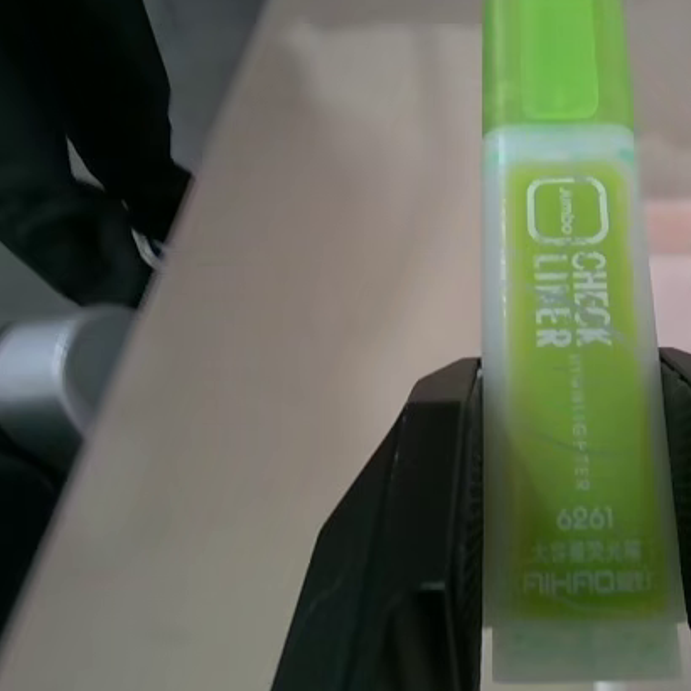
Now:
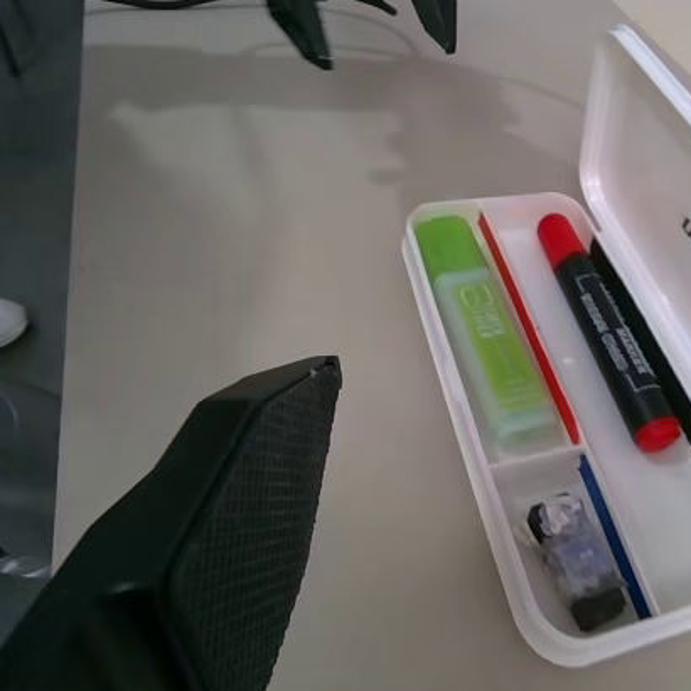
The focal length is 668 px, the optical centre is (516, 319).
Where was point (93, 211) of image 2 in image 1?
[239, 153]
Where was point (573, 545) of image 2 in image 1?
out of view
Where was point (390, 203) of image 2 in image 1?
hidden
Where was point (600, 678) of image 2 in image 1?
out of view
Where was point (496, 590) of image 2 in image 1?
out of view
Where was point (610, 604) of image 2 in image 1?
out of view
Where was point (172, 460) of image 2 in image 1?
on the gripper
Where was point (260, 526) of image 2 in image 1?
on the gripper
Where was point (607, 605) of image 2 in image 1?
out of view
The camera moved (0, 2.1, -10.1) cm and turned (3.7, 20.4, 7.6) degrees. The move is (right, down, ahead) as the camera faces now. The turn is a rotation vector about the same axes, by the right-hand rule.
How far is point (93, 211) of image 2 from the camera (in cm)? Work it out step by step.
Same point in image 1: (239, 153)
Lens distortion: small
With the camera's turn undone = (239, 153) rotated by (-3.7, -20.4, -7.6) degrees = (-122, 227)
Parallax in x = -122 − 93 = -215 px
Pixels from centre = -122 − 516 = -638 px
Depth = (focal length × move right − pixels from centre × move ahead) ÷ parallax = (668 × 0 − (-638) × (-10.1)) ÷ (-215) = (0 − 6443.8) ÷ (-215) = -6443.8 ÷ (-215) = 30.0 cm
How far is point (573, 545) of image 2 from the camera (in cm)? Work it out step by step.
Same point in image 1: out of view, so can't triangulate
Estimated depth ≈ 21.0 cm
